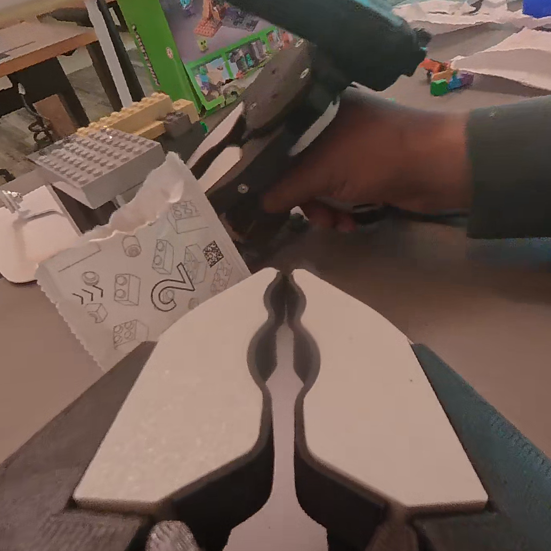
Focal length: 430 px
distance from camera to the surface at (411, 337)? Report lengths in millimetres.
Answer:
approx. 225 millimetres
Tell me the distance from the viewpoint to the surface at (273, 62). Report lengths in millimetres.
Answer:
approx. 260 millimetres
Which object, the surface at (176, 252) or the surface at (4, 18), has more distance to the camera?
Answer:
the surface at (4, 18)
